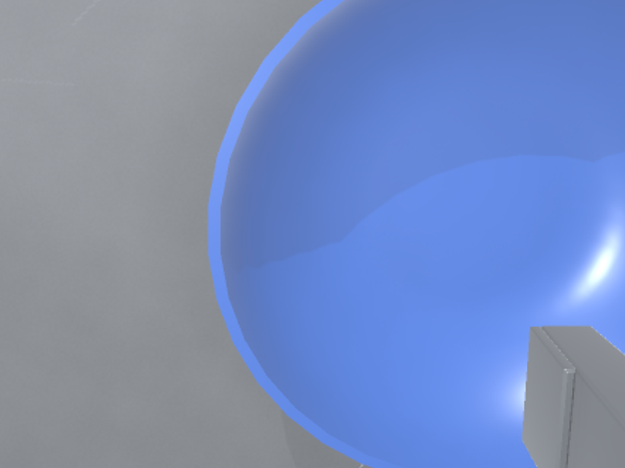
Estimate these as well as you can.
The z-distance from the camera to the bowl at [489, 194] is 0.195 metres.
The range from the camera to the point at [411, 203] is 0.195 metres.
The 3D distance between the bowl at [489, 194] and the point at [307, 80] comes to 0.065 metres.
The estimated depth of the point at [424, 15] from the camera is 0.167 metres.
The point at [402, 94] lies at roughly 0.185 metres from the camera.
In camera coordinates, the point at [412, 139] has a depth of 0.189 metres.
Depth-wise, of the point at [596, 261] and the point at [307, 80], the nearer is the point at [307, 80].
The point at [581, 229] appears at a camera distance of 0.199 metres.
